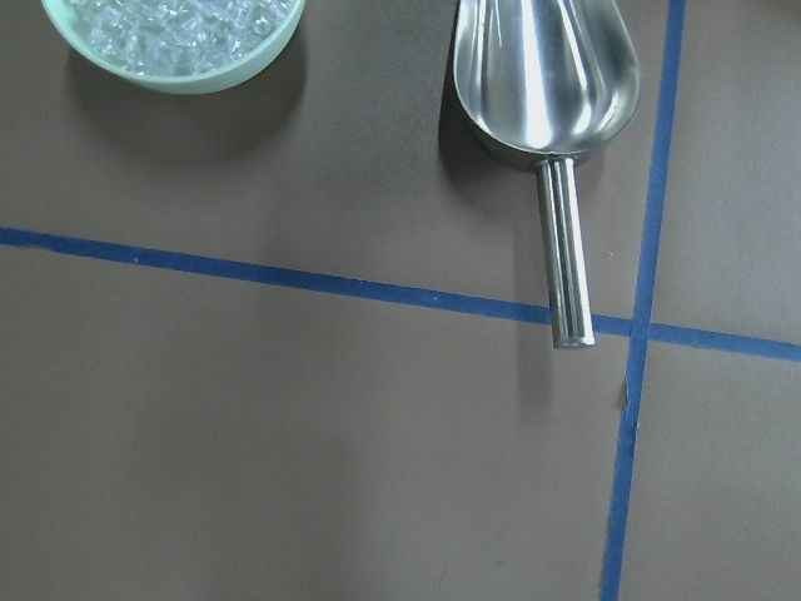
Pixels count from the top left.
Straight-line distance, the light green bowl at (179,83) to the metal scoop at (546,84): 19 cm.
